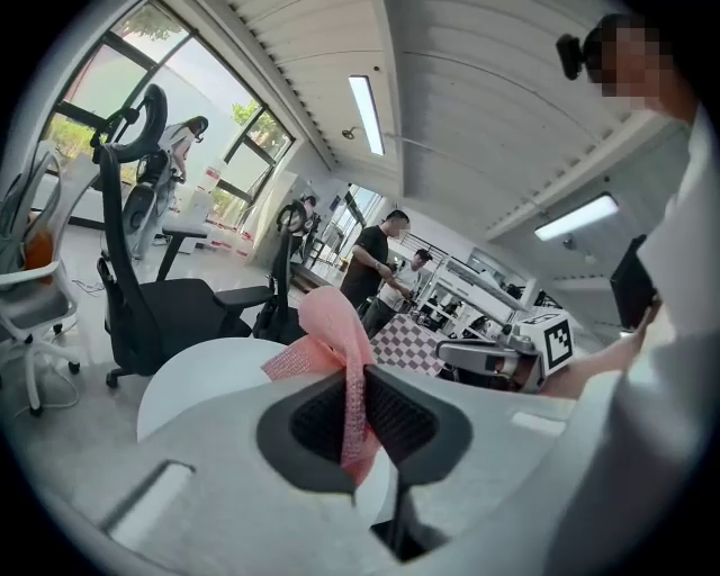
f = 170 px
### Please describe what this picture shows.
A fisheye view from a gripper shows its dark jaws holding a strip of pink textured material in a bright indoor workspace with office chairs, large windows and several people.

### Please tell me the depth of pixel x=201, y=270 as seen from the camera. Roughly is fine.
1.7 m

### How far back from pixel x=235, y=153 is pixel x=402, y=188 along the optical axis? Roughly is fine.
1.0 m

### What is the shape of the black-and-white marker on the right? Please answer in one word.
Square

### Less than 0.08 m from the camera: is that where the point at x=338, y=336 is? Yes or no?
no

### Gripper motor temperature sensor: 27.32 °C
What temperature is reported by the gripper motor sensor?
The gripper motor temperature is 27.32 °C.

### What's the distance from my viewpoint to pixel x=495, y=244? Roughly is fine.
2.9 m

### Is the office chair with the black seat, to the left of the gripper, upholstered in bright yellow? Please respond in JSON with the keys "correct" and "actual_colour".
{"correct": false, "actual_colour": "black"}

